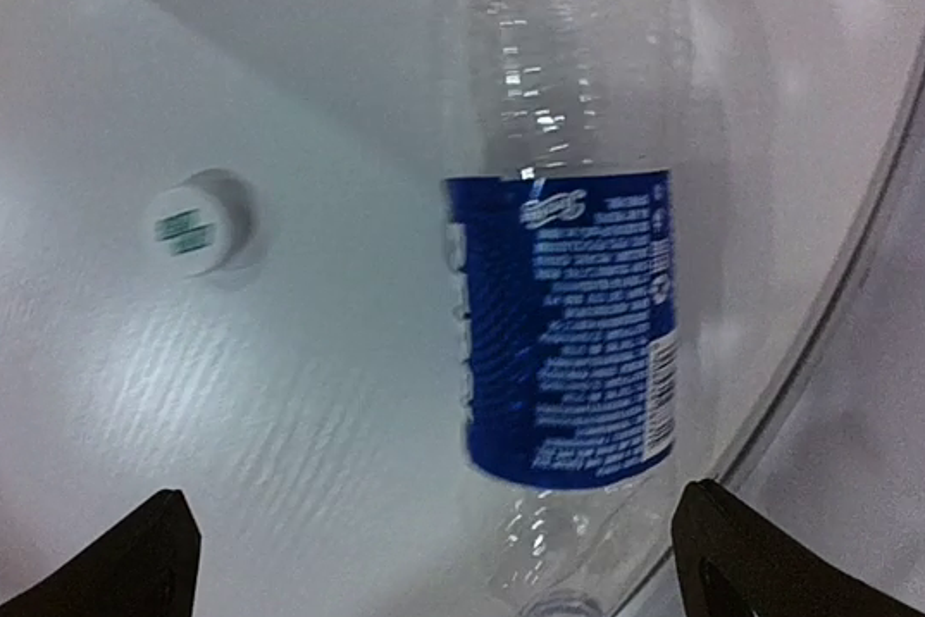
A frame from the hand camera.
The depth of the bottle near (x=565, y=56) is 7.0 inches.
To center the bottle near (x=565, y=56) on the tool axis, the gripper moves 1.7 inches right and 2.4 inches up.
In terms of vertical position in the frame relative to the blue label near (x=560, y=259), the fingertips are further down.
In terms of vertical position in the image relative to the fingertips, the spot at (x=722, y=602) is further down.
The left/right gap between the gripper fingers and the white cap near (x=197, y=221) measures 3.0 inches left.
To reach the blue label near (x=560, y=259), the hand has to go right.
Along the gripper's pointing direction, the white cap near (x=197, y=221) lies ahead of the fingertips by 4.2 inches.
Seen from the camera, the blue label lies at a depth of 4.9 inches.
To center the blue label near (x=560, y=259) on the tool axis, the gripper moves 1.1 inches right and 1.1 inches up.
